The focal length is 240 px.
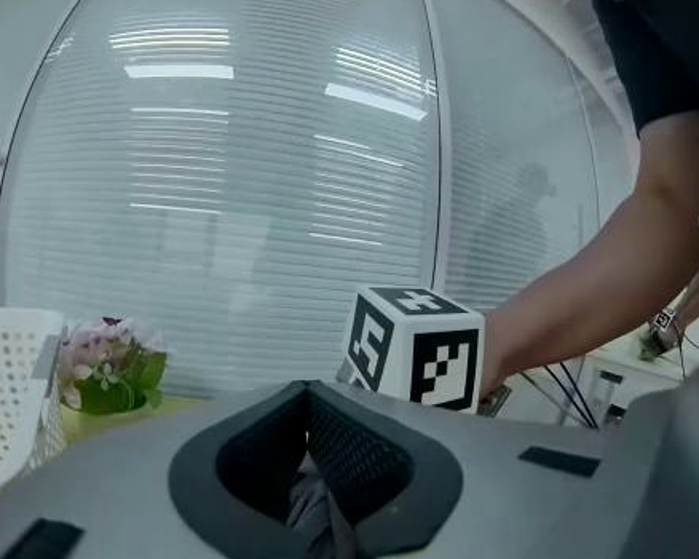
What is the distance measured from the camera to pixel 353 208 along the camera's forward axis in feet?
1.665

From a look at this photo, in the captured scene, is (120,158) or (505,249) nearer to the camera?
(120,158)

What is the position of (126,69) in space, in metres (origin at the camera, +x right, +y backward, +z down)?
(-0.479, -0.282, -0.479)

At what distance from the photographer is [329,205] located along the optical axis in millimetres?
488

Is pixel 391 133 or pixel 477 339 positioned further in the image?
pixel 391 133

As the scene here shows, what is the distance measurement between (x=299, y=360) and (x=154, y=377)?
0.293 m

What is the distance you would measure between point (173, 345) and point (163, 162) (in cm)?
37.9

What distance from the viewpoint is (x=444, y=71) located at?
21.46 inches

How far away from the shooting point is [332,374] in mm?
532

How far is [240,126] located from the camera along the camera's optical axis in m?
0.403

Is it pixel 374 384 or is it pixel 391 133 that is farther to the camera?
pixel 391 133

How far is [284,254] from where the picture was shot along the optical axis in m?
0.467

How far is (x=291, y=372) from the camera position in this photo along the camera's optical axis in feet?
1.633

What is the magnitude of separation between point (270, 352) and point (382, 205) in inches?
15.81

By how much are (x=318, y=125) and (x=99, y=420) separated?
0.639 metres

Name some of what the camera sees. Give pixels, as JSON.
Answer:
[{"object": "grey cloth", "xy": [329, 556]}]

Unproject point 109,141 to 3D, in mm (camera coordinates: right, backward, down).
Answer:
(-486, -301, -288)

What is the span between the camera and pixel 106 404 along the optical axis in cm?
18.9
